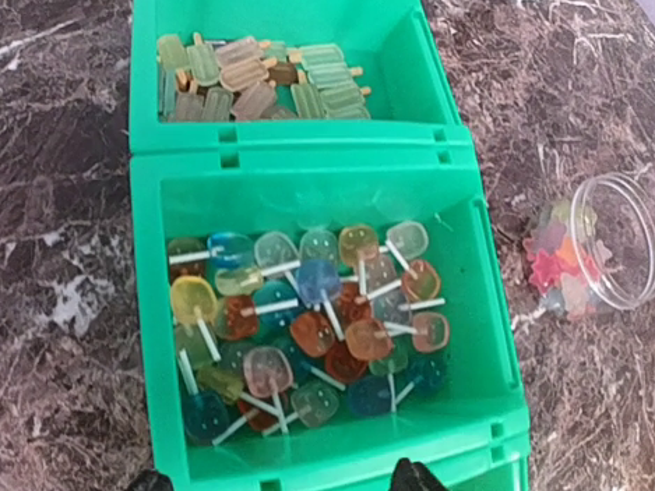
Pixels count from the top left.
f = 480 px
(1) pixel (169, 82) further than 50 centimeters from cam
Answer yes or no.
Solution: No.
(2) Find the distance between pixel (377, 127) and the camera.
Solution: Roughly 18.6 centimeters.
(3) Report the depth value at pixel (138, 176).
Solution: Roughly 15.2 centimeters.
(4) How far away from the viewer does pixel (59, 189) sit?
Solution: Roughly 21.5 centimeters.
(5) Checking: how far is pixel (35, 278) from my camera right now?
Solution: Roughly 20.1 centimeters.
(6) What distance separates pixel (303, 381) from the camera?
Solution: Roughly 22.3 centimeters.
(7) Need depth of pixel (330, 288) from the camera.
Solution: Roughly 23.1 centimeters.
